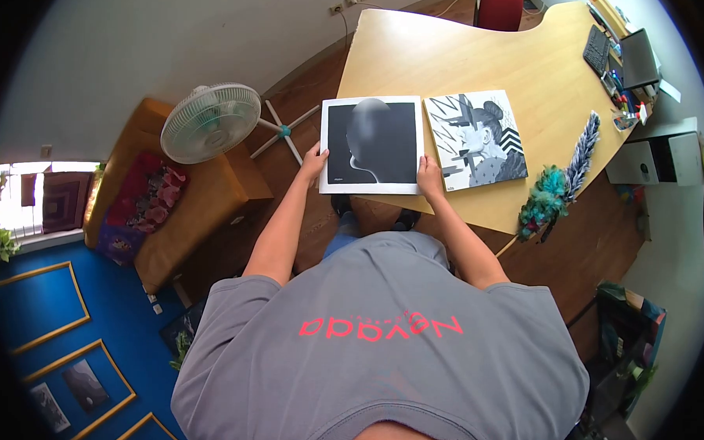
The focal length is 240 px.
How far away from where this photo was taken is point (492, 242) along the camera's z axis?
56.51 inches

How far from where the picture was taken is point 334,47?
4.365 ft

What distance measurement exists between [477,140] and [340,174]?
0.433 metres

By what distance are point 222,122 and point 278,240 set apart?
0.647 metres

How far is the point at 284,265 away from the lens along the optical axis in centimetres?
41.9

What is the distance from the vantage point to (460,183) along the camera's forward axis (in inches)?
25.99

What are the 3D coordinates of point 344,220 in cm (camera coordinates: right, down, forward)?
(-4.1, 0.3, 139.6)

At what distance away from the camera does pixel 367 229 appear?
1366 mm

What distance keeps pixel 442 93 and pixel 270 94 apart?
123.7cm

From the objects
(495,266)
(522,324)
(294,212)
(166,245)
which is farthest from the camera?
(166,245)

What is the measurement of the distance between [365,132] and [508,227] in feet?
1.767

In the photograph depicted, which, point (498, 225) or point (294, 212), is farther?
point (498, 225)

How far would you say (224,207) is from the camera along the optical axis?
1.175 metres

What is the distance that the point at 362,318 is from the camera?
0.268 meters

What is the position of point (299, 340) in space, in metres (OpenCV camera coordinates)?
(-0.054, 0.123, 0.221)

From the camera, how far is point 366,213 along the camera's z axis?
4.587 feet

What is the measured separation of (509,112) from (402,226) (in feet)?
2.944

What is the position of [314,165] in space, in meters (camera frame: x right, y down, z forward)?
(-0.096, -0.138, 0.599)

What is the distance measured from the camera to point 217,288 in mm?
322

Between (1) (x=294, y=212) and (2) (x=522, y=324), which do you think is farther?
(1) (x=294, y=212)

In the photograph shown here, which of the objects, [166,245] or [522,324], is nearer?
[522,324]

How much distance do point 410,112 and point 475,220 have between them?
0.381 metres

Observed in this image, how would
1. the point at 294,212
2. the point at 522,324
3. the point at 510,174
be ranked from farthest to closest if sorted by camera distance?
1. the point at 510,174
2. the point at 294,212
3. the point at 522,324
